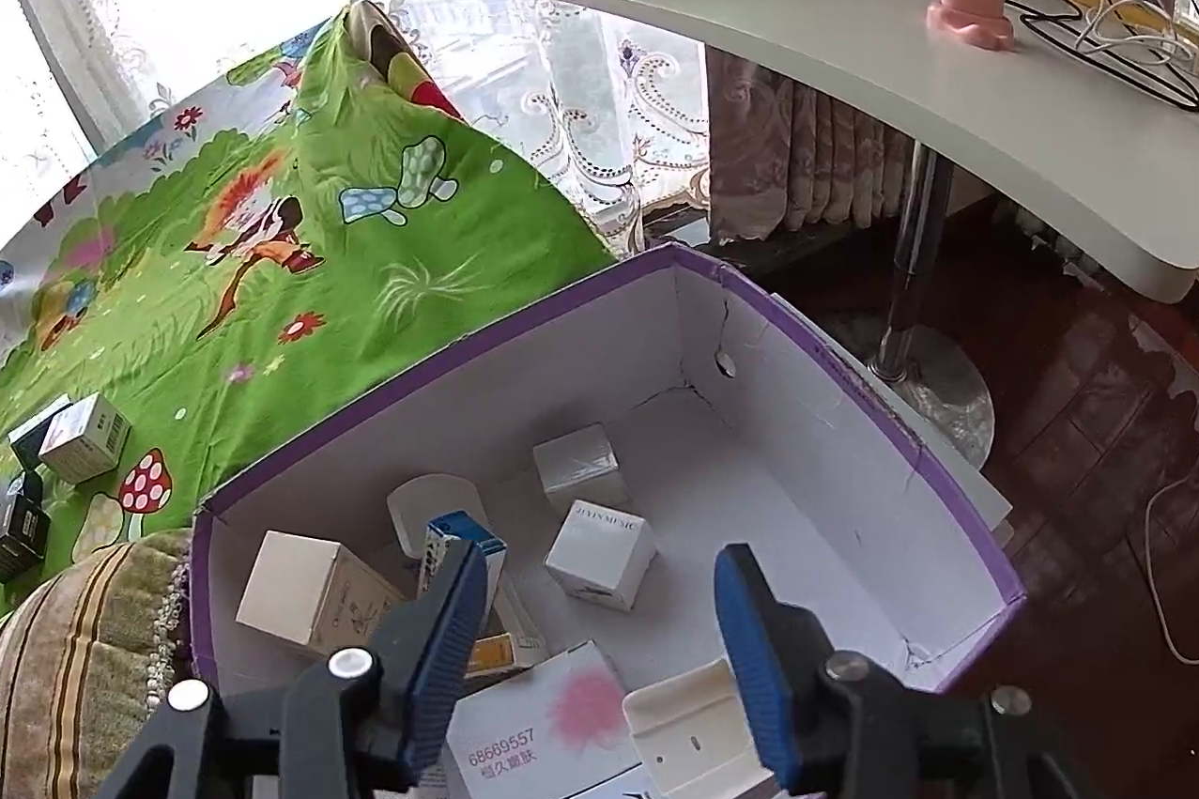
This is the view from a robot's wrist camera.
the white box at column 601, row 554_width ... 48 millimetres.
farther from camera (the cloth at column 299, row 232 vs the white box at column 601, row 554) ... The cloth.
